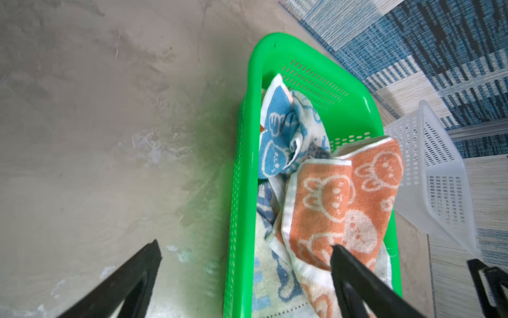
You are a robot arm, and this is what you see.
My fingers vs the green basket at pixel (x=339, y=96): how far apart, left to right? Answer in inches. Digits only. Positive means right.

6.4

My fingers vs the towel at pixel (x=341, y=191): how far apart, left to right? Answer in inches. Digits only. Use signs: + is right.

4.5

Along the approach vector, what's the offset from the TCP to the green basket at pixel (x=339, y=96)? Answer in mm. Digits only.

242

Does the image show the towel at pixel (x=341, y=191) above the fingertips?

yes

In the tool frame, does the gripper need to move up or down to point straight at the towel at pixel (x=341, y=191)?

down

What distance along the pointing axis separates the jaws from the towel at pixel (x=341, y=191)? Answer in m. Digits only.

0.103

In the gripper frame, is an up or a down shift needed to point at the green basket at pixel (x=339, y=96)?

up

